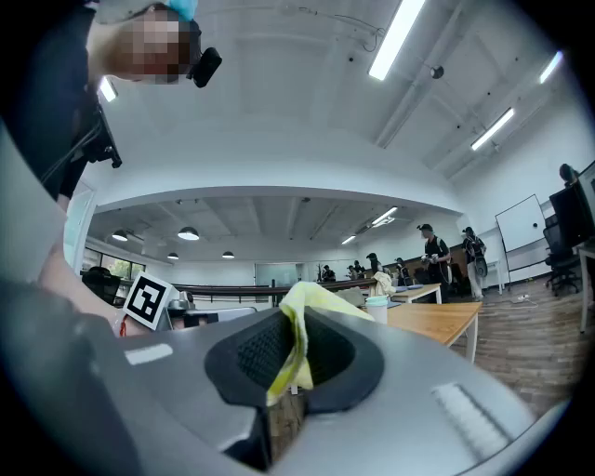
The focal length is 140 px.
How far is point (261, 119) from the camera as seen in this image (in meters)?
1.882

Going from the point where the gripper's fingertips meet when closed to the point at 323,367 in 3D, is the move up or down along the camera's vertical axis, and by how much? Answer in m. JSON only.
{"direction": "down", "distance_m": 0.030}

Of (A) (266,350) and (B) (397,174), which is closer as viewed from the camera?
(A) (266,350)

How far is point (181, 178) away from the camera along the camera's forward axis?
4.733 ft

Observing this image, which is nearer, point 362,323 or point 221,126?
point 362,323

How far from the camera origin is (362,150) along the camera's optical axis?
2174 millimetres

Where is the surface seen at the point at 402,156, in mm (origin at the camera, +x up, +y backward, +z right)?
(1823, -2422, 2313)

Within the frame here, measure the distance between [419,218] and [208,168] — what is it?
5.953 metres

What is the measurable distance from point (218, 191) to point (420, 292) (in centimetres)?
283.7

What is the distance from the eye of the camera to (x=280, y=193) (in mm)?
1739

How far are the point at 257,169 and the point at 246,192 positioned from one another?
32.5cm

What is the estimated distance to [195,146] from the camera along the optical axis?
1.631 metres

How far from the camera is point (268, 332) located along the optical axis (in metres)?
0.074

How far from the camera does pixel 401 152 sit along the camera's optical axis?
7.973 ft

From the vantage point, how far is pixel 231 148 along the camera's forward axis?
170.1 centimetres

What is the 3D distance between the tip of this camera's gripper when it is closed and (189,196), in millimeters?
2087

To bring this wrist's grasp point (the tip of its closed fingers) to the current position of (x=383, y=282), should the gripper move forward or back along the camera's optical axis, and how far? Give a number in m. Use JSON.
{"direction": "forward", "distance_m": 1.276}

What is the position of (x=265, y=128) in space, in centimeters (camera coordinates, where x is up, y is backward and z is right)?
(178.4, -190.6, -51.5)

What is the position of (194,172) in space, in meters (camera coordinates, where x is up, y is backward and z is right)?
(0.870, -1.499, -1.338)

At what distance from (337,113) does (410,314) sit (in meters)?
2.877

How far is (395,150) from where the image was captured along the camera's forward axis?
93.81 inches

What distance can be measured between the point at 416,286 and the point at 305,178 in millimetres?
2171

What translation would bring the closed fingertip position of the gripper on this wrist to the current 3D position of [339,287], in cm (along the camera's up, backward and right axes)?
(-43.9, -124.2, 43.6)

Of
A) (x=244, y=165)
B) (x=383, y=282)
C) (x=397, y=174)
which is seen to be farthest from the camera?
(x=397, y=174)

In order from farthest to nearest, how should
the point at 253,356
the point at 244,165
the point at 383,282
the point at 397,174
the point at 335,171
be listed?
the point at 397,174 → the point at 335,171 → the point at 244,165 → the point at 383,282 → the point at 253,356

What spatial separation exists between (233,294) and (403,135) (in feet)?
12.635

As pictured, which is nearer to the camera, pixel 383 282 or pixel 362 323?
pixel 362 323
